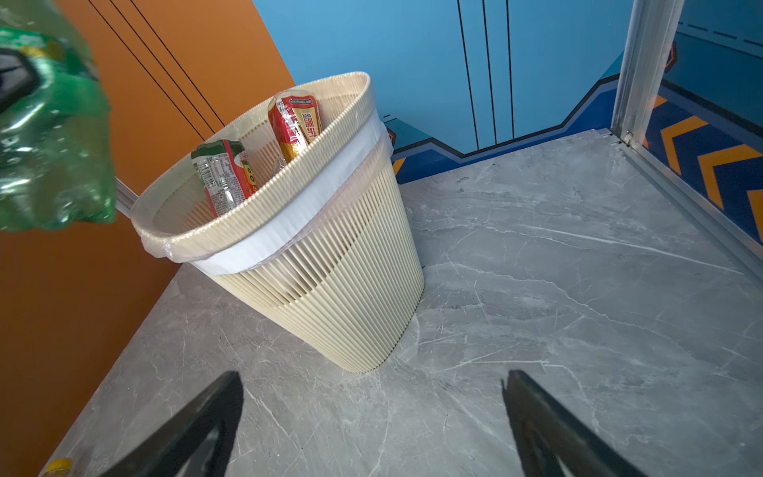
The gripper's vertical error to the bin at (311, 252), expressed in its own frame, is 3.1 cm down.
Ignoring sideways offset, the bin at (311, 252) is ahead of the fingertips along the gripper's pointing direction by 13.6 cm.
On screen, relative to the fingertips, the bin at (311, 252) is higher.
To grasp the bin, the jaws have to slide left.
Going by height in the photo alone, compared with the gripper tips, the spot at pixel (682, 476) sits lower.
